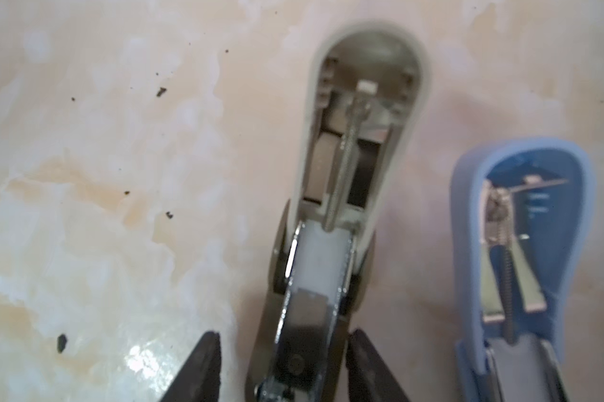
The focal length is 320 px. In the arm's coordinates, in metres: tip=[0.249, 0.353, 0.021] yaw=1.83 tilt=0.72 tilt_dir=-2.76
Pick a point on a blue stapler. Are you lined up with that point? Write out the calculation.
Blue stapler: at (523, 184)
Spot straight below the gripper: (277, 349)
Gap right in the picture ≈ 0.062 m
Gap up in the picture ≈ 0.039 m
Picture right, in the arm's axes = (cos(yaw), sin(yaw)) = (cos(1.83), sin(1.83)) = (-0.256, 0.967)
Picture up, in the arm's axes = (-sin(yaw), cos(yaw)) = (-0.967, -0.256)
Move = gap right × picture right + gap up × picture up = 0.062 × (-0.256, 0.967) + 0.039 × (-0.967, -0.256) = (-0.054, 0.050) m
Goal = tip + move = (0.249, 0.353) + (-0.054, 0.050) = (0.195, 0.403) m
Distance to move = √((-0.054)² + 0.050²) = 0.074 m
Lined up (within 0.02 m)? 0.074 ≥ 0.02, so no
